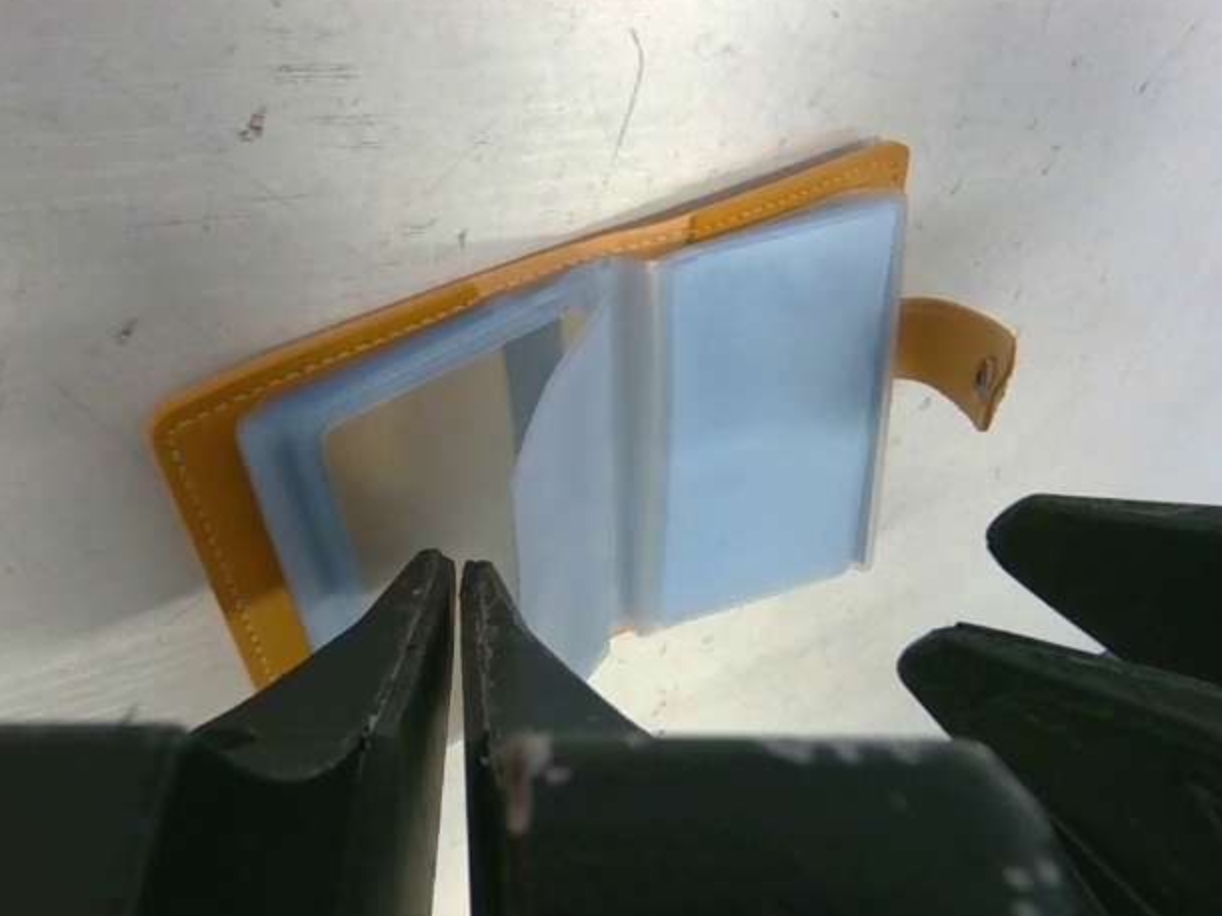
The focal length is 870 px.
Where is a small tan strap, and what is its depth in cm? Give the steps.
Pixel: (953, 341)
Edges: (934, 389), (970, 309)
Size in pixels = √((970 - 934)² + (389 - 309)²) = 88 px
Real size ≈ 1.9 cm
Depth = focal length × real size / size in pixels = 870 × 1.9 / 88 = 18.8 cm
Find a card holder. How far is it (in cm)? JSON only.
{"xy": [651, 447], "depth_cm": 17.7}
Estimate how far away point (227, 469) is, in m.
0.14
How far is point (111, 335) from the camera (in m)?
0.12
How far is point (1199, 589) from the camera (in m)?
0.14
